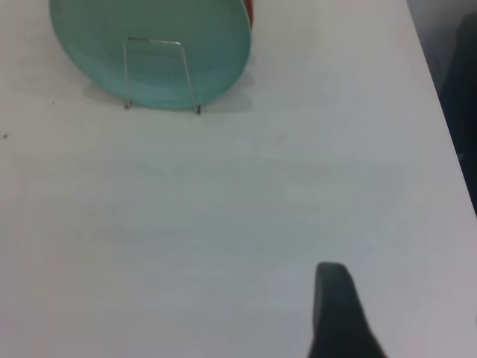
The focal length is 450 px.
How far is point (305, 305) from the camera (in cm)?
43.2
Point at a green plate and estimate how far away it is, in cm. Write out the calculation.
Location: (211, 29)
Endpoints: (67, 54), (248, 54)
Apparent span = 248 - 67 = 181 px
Physical span ≈ 20.3 cm
Distance = focal length * physical span / apparent span = 450 * 20.3 / 181 = 50.5 cm
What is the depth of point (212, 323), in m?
0.418
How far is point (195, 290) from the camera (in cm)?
43.3
